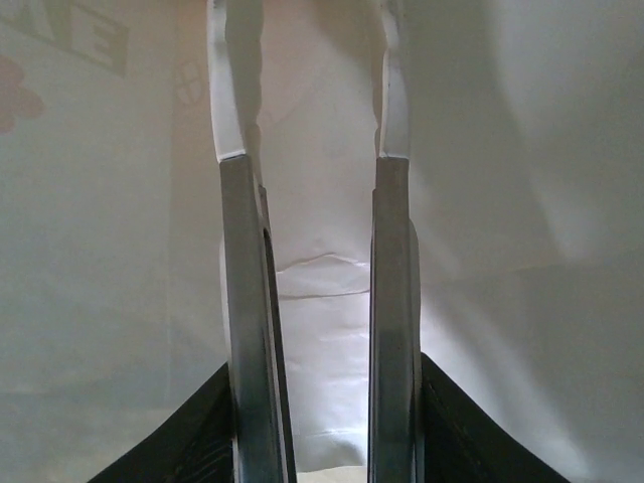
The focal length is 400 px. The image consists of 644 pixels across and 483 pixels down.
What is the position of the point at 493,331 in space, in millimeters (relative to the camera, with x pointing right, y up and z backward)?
(71, -38, -162)

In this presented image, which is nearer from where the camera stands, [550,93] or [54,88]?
[550,93]

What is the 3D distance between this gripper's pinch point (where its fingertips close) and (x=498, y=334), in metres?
0.097

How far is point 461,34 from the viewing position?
14.7cm

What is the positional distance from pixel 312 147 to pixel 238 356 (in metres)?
0.126

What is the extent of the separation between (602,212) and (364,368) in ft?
0.395

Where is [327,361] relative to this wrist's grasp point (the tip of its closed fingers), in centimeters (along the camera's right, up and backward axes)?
(0.1, -3.1, -10.8)

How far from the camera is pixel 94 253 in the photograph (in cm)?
28.0

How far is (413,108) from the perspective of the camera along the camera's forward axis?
0.160m

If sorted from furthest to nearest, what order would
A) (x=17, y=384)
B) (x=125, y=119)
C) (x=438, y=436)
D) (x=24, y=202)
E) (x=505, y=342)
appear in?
(x=17, y=384)
(x=24, y=202)
(x=125, y=119)
(x=505, y=342)
(x=438, y=436)

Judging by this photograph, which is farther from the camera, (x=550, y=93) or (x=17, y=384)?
(x=17, y=384)

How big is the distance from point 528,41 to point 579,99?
0.027m

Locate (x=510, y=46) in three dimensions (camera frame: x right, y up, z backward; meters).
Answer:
(0.068, 0.069, -0.141)

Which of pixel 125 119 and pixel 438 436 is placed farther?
pixel 125 119

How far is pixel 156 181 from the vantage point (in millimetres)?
237

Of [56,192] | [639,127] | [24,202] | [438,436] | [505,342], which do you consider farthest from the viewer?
[24,202]

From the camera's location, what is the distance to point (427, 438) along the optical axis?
0.075 meters

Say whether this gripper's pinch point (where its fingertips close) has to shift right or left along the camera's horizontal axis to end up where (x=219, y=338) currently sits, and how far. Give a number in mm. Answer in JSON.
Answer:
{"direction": "left", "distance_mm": 63}

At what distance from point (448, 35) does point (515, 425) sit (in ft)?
0.525

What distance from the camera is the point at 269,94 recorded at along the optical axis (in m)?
0.190

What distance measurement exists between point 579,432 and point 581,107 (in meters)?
0.123

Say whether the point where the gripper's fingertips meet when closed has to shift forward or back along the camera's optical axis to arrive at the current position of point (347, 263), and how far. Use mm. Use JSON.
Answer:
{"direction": "forward", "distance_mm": 92}

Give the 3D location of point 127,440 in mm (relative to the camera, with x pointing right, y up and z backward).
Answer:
(-153, -158, -306)

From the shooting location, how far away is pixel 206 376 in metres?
0.249

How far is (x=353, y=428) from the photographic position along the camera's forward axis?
0.203 m

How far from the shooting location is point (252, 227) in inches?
3.28

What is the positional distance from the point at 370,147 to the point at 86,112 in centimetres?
20.0
